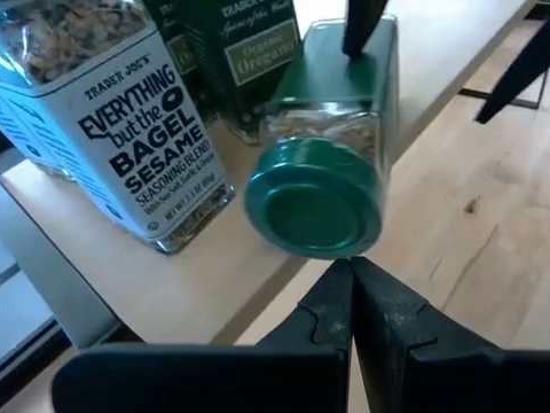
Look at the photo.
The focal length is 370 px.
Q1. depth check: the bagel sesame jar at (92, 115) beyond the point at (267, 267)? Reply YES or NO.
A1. NO.

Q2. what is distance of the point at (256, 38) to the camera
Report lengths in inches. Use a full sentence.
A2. In this image, the depth of the point at (256, 38) is roughly 6.0 in.

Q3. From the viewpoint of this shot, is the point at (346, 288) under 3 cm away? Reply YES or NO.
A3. NO.

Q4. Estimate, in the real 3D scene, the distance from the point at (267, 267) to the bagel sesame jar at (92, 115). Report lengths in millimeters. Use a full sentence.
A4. distance from the point at (267, 267) to the bagel sesame jar at (92, 115) is roughly 73 mm

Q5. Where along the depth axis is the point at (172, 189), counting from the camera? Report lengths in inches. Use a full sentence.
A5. The point at (172, 189) has a depth from the camera of 5.4 in.

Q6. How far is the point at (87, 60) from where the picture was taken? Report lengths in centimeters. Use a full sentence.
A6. The point at (87, 60) sits 10.3 cm from the camera.

